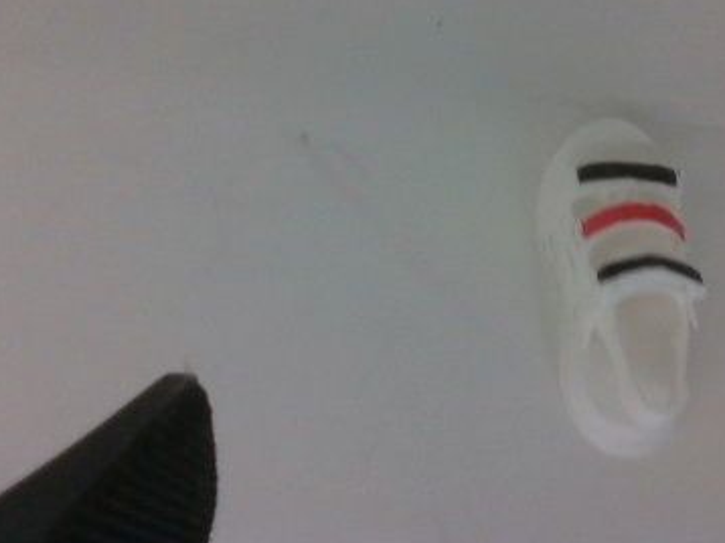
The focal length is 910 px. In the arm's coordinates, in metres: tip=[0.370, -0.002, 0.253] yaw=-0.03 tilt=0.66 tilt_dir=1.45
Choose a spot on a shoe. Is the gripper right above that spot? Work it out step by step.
Shoe: at (624, 286)
Going straight down, the gripper lands at: (412, 468)
Offset right in the picture ≈ 0.083 m
Offset up in the picture ≈ 0.071 m
Picture right, in the arm's axes = (cos(yaw), sin(yaw)) = (cos(-0.03), sin(-0.03)) = (1.000, -0.030)
Picture up, in the arm's axes = (-sin(yaw), cos(yaw)) = (0.030, 1.000)
Move = offset right × picture right + offset up × picture up = 0.083 × (1.000, -0.030) + 0.071 × (0.030, 1.000) = (0.085, 0.069) m
New position = tip + move = (0.370, -0.002) + (0.085, 0.069) = (0.455, 0.067) m
Length of the move = √(0.085² + 0.069²) = 0.109 m
Lined up (within 0.02 m)? 0.109 ≥ 0.02, so no
